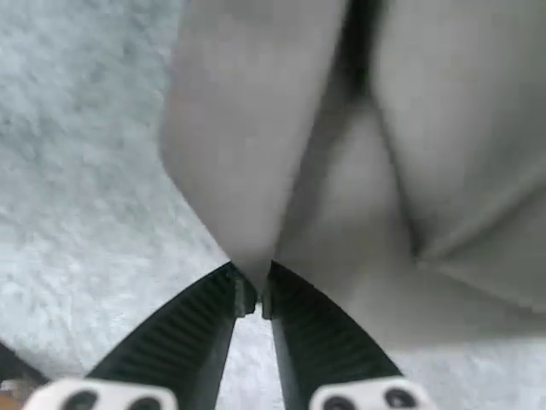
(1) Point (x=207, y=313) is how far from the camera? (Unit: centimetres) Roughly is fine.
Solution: 10 centimetres
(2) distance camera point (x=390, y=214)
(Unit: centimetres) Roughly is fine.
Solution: 13 centimetres
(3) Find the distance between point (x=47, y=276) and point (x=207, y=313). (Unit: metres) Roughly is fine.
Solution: 0.11 metres
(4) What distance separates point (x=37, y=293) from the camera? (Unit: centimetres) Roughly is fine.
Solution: 18 centimetres
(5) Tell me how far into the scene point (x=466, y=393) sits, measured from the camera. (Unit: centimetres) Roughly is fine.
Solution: 20 centimetres
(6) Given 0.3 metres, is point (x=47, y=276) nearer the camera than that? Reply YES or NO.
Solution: YES
